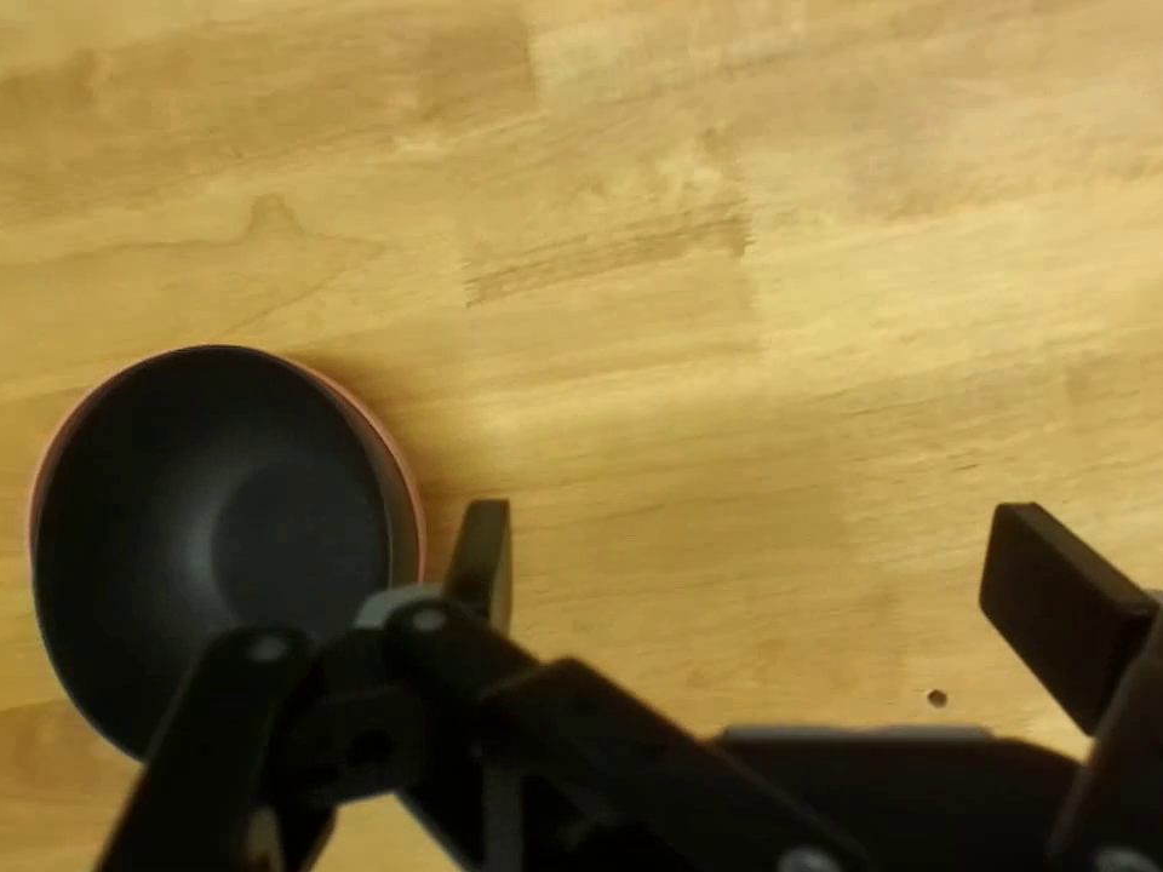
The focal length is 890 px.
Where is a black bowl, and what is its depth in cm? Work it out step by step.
Position in the image: (224, 512)
Edges: (39, 622), (370, 415)
Apparent span = √((370 - 39)² + (622 - 415)²) = 390 px
Real span ≈ 17.1 cm
Distance from the camera = focal length · real span / apparent span = 890 · 17.1 / 390 = 39.0 cm
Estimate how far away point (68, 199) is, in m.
0.43
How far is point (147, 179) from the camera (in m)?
0.42
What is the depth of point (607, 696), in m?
0.09
